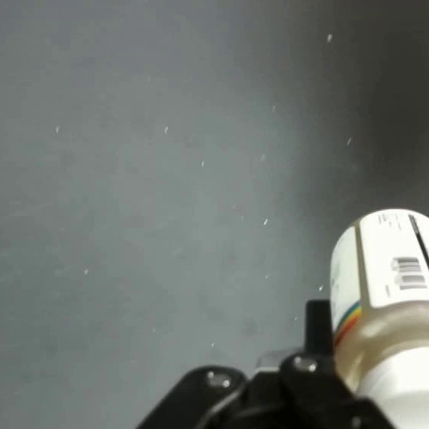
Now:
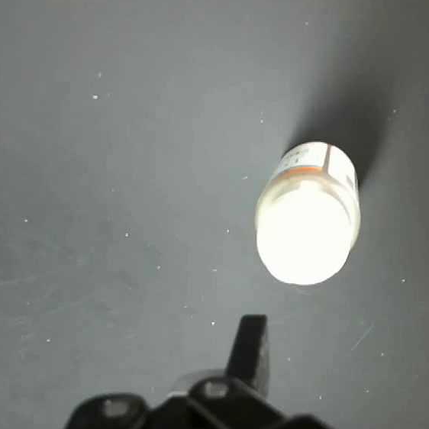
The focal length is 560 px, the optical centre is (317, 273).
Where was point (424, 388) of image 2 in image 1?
out of view
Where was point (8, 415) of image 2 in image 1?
[46, 376]
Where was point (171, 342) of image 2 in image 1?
[222, 253]
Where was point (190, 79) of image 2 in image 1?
out of view
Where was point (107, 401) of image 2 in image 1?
on the gripper
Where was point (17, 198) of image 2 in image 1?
[46, 106]
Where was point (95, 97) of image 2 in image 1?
out of view
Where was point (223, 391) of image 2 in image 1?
on the gripper
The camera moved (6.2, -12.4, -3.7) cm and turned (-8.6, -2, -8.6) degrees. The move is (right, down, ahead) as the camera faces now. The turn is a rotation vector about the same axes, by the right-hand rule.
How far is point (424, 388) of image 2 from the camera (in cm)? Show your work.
Match in image 1: out of view, so can't triangulate
Depth by eye ≈ 40.3 cm
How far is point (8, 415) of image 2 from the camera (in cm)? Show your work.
Match in image 1: (46, 376)
Lens distortion: small
Without the rotation = (46, 376) rotated by (8.6, 2, 8.6) degrees = (67, 251)
Parallax in y = 251 - 415 = -164 px
Pixels from centre = 251 - 273 = -22 px
Depth = (focal length × move down - pixels from centre × move ahead) / parallax = (560 × (-12.4) - (-22) × (-3.7)) / (-164) = (-6944 - 81.4) / (-164) = -7025.4 / (-164) = 42.8 cm
